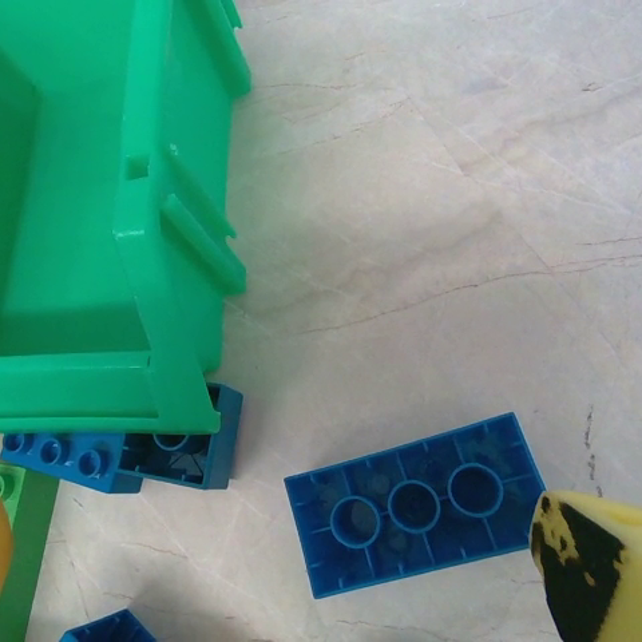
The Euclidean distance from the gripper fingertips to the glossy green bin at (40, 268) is 0.174 m.
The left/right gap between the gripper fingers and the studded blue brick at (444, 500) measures 0.047 m right.
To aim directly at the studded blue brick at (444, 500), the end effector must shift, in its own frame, down.
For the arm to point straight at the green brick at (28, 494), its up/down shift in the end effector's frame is 0.061 m down.
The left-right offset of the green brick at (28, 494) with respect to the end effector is 0.082 m left.
